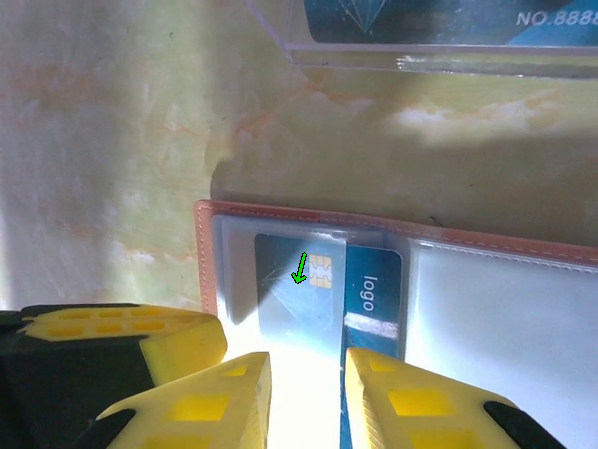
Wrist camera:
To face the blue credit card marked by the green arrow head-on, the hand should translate 3 millimetres to the left and 2 millimetres up.
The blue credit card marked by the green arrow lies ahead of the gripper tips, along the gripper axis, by 36 millimetres.
